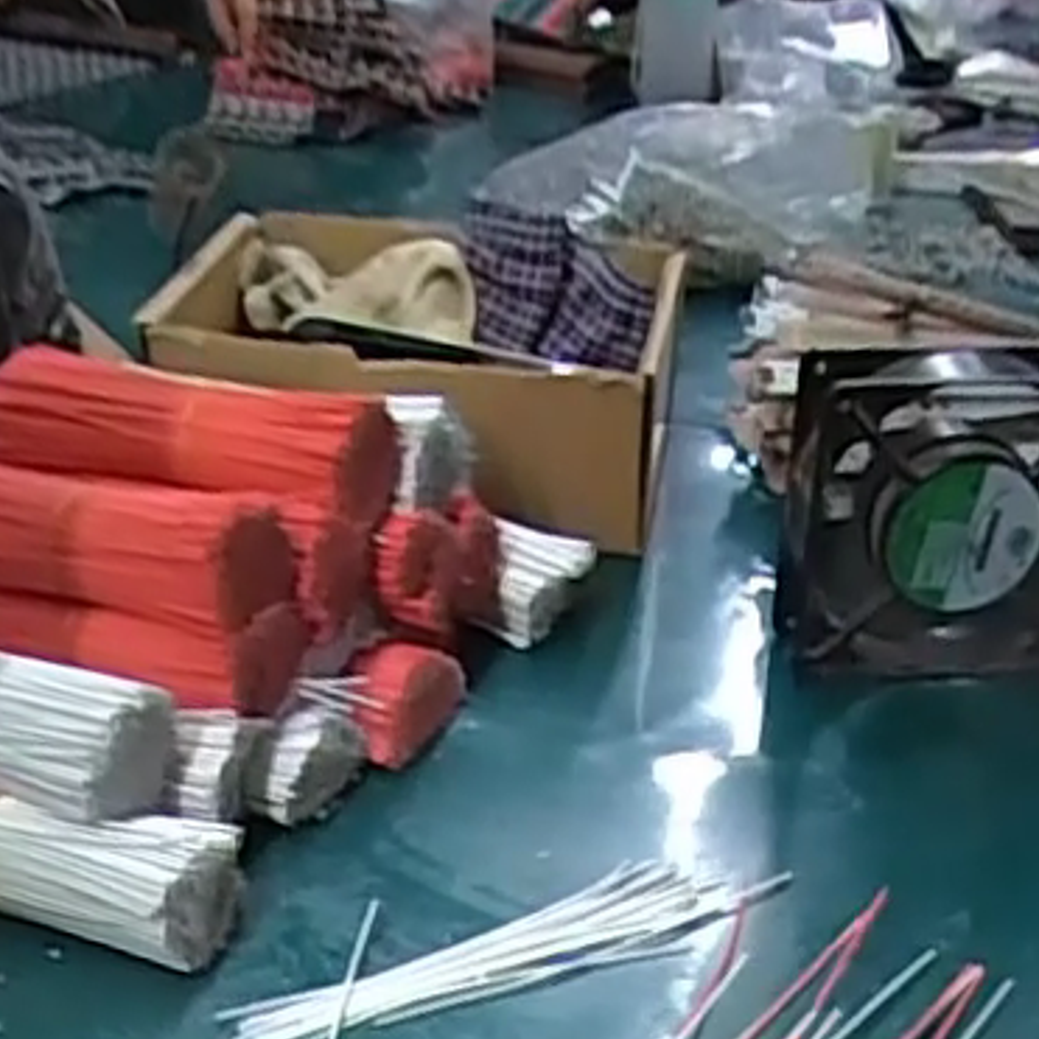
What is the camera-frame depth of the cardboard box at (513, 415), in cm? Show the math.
Opposite edges: (136, 332), (668, 404)
Real size parallel to the image plane ≈ 23.5 cm
Size in the image = sqrt((668 - 136)^2 + (404 - 332)^2) = 537 px
Focal length ≈ 1610 px
Depth = focal length * real size / size in the image = 1610 * 23.5 / 537 = 70.5 cm
